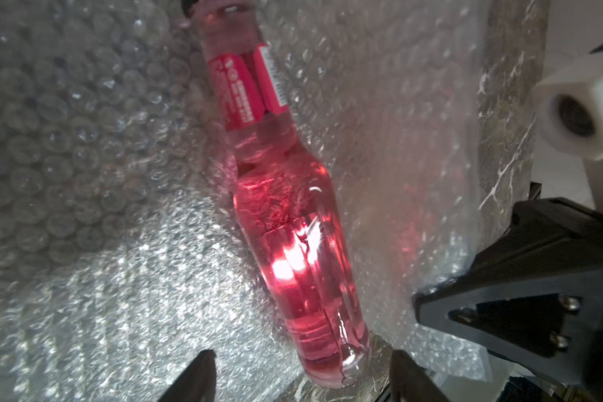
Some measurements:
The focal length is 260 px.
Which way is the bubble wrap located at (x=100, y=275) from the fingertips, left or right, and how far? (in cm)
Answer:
9.6cm to the left
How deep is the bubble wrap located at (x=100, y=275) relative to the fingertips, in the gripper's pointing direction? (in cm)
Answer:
Approximately 3.5cm
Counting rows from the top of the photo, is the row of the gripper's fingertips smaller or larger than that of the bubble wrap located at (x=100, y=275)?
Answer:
Larger
